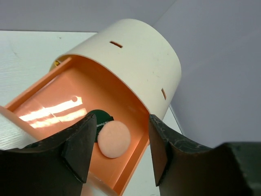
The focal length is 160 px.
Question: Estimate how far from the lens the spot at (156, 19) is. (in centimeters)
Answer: ~64.9 centimeters.

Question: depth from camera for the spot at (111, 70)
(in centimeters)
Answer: ~21.9 centimeters.

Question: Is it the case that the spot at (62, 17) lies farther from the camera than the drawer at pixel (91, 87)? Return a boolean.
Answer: True

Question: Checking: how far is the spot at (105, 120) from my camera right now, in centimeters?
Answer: ~25.9 centimeters.

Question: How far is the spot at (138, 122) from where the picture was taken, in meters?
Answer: ~0.281 meters.

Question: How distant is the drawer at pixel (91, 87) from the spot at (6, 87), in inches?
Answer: ~9.3 inches.

